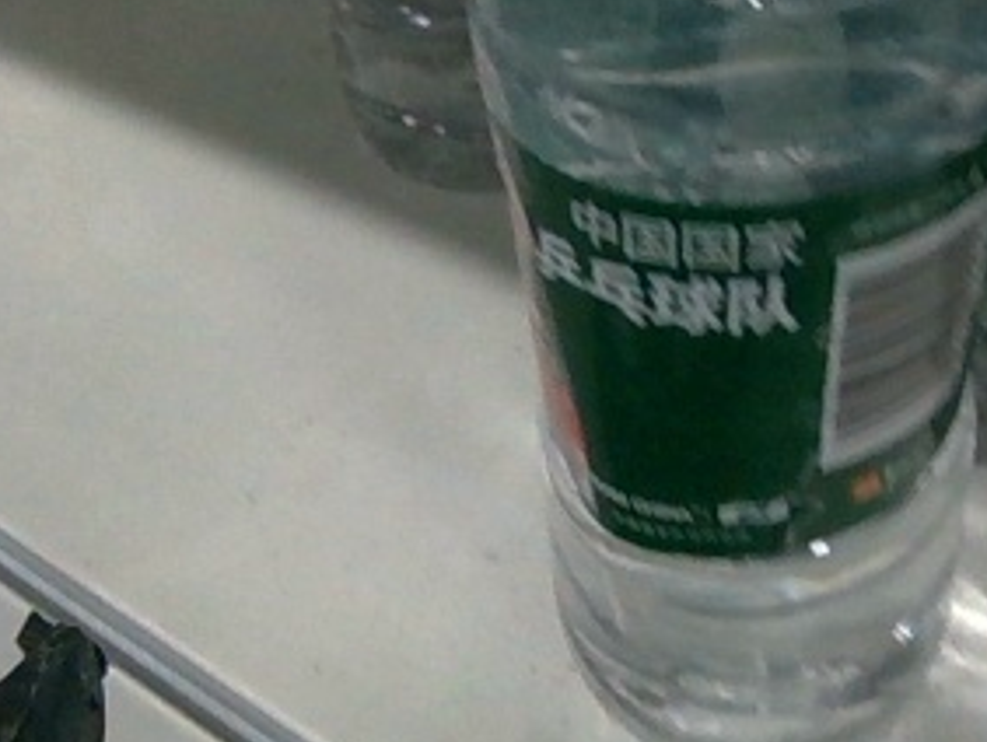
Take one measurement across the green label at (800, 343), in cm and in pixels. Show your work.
Real span ≈ 4.7 cm
Edge pixels: (539, 357), (969, 335)
Span in pixels = √((969 - 539)² + (357 - 335)²) = 431 px
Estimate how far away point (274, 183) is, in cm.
33.4
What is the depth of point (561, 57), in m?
0.123
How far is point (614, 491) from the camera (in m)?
0.159
